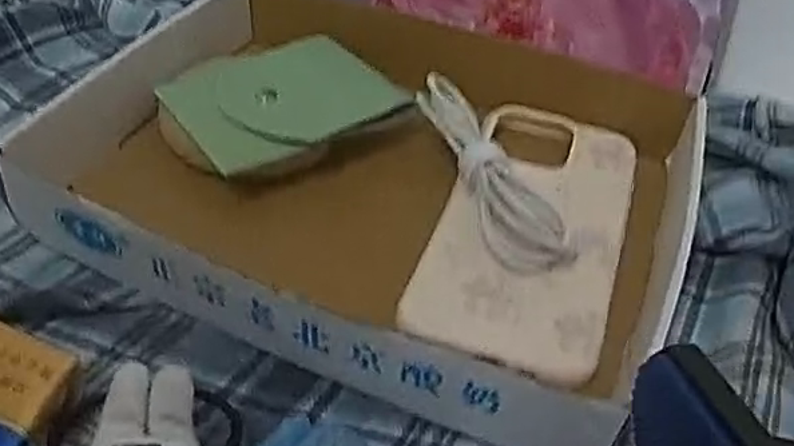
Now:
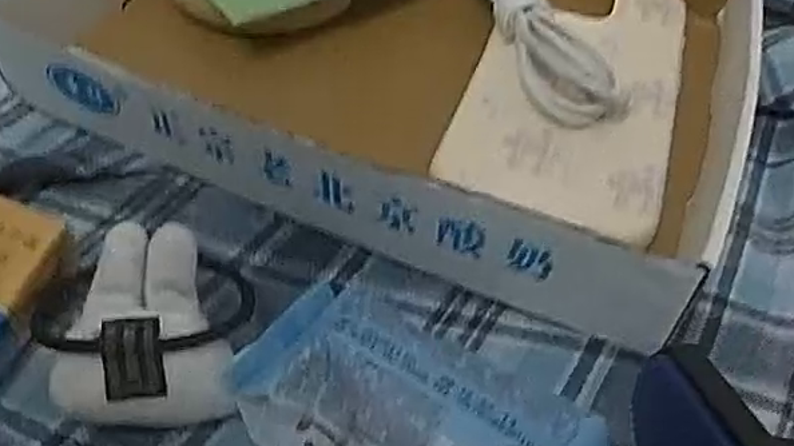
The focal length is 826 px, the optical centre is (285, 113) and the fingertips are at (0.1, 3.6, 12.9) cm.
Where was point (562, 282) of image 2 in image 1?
[509, 415]
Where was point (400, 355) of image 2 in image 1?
out of view
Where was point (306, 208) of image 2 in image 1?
[286, 347]
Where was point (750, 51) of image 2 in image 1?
[689, 201]
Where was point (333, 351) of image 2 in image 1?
out of view
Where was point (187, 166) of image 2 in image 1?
[180, 305]
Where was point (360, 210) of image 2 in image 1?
[334, 352]
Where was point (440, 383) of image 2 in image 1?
out of view
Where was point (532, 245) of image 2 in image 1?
[483, 385]
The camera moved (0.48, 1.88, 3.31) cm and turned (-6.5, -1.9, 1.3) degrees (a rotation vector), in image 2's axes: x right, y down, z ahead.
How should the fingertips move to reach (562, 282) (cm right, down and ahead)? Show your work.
Match in image 1: (509, 415)
Lens distortion: too large to triangulate
Depth by eye ≈ 19.9 cm
Right of the camera ≈ 7.1 cm
Down from the camera ≈ 4.3 cm
Offset = (right, down, depth) - fingertips = (7.1, 4.3, 19.9) - (0.1, 3.6, 12.9) = (7.0, 0.7, 7.0) cm
Between the fingers? no
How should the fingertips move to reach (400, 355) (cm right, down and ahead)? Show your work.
Match in image 1: out of view, so can't triangulate
Depth by eye ≈ 17.4 cm
Right of the camera ≈ 2.5 cm
Down from the camera ≈ 5.3 cm
Offset = (right, down, depth) - fingertips = (2.5, 5.3, 17.4) - (0.1, 3.6, 12.9) = (2.4, 1.7, 4.5) cm
Between the fingers? no
